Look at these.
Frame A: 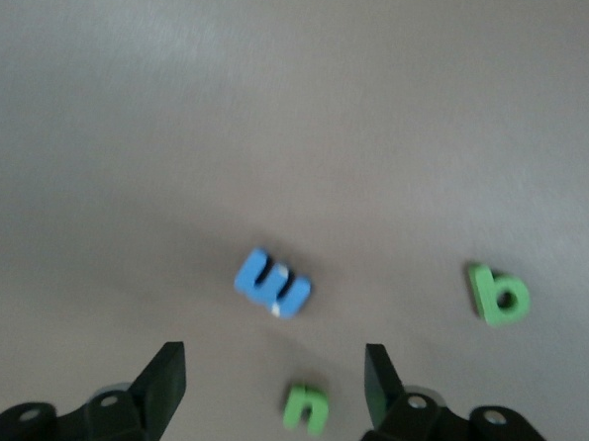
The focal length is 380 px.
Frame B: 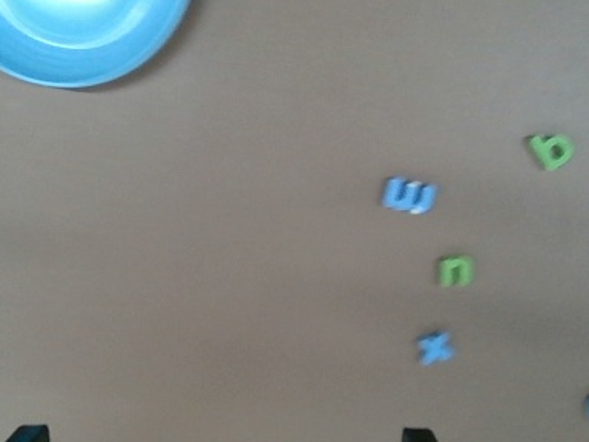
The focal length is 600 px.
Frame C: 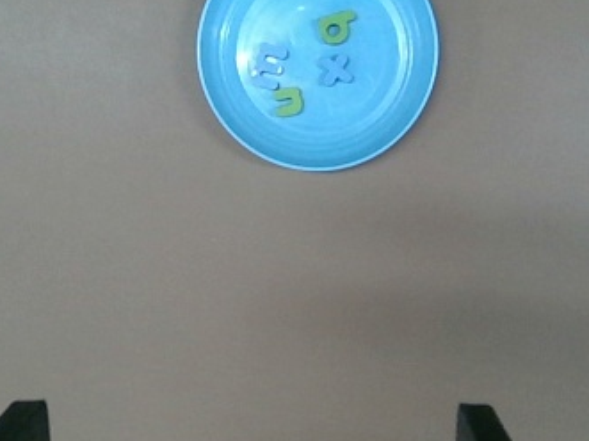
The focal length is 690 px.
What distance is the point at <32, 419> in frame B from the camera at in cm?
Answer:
52.3 centimeters.
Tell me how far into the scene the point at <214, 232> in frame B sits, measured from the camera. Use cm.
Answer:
49.3 centimeters.
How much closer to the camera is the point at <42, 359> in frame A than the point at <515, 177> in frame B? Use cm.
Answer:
26.8 centimeters.
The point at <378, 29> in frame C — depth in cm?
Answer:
57.5 centimeters.
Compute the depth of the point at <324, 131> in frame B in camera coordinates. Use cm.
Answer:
47.9 centimeters.
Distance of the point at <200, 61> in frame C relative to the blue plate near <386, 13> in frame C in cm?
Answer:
16.2 centimeters.
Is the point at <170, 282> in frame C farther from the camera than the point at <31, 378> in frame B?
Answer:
Yes.
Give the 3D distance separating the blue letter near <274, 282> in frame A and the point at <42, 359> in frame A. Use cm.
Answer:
14.9 centimeters.
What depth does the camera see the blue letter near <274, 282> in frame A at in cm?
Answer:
20.1 centimeters.
